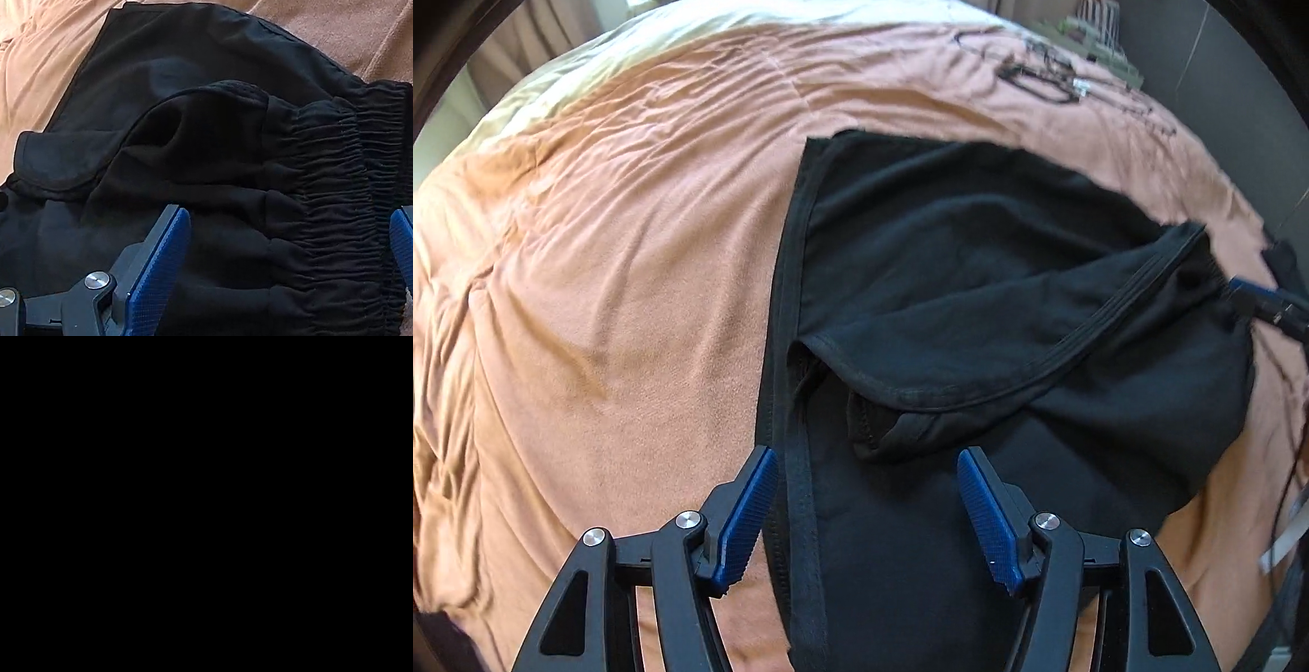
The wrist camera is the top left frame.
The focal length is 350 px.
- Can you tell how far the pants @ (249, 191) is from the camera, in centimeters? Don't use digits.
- Sixteen centimetres
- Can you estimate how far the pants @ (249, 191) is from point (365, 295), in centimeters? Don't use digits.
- Seven centimetres
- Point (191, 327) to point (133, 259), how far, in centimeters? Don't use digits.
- Six centimetres
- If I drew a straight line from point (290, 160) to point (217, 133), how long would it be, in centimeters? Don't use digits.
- Four centimetres
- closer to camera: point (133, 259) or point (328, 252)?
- Point (133, 259)
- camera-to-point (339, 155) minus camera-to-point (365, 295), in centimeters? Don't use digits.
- Three centimetres
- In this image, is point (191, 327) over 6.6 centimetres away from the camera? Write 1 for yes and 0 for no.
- 1
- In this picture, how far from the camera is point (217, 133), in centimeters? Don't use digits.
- Sixteen centimetres
